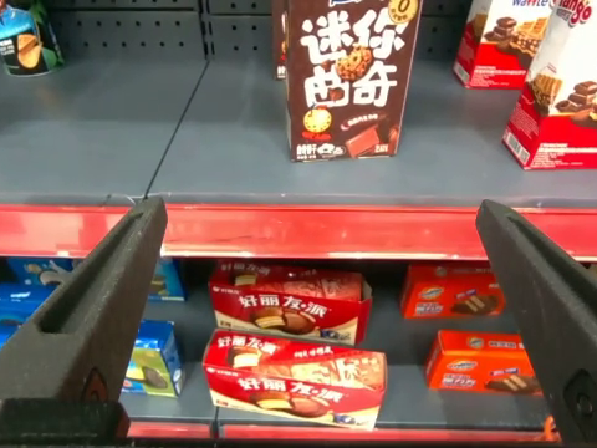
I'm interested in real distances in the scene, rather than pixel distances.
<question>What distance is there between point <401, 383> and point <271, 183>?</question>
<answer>About 43.5 cm.</answer>
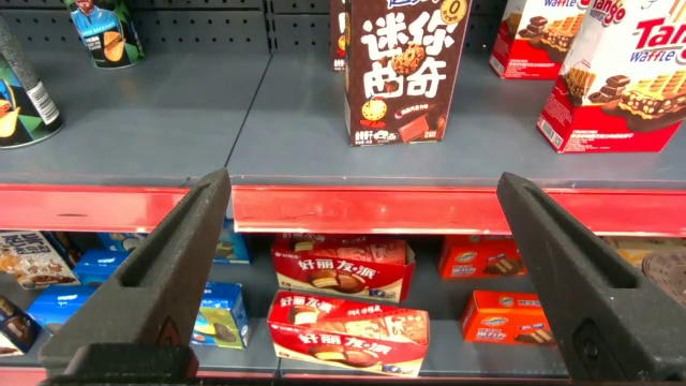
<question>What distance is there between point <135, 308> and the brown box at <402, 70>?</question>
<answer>About 25.7 cm.</answer>
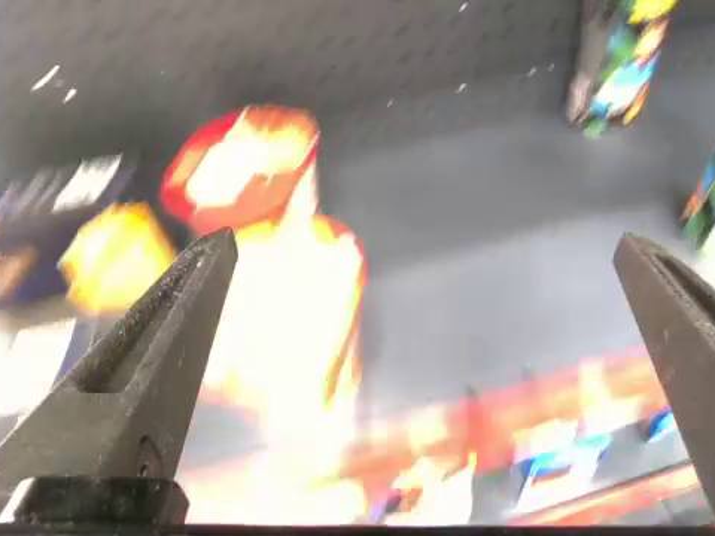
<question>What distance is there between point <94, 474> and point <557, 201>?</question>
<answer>About 39.1 cm.</answer>
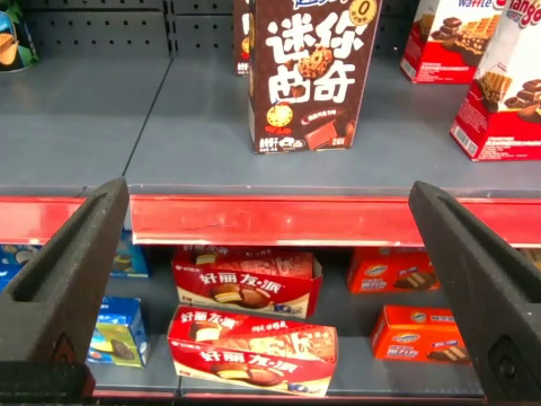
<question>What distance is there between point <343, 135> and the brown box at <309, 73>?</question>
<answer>About 6.6 cm.</answer>
